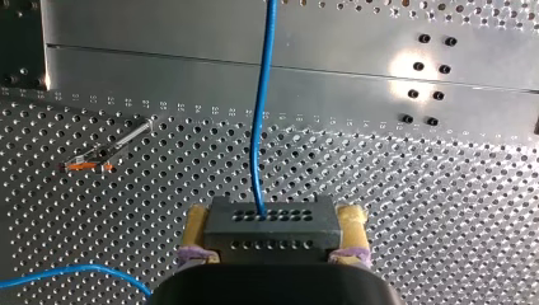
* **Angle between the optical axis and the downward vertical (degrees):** 16
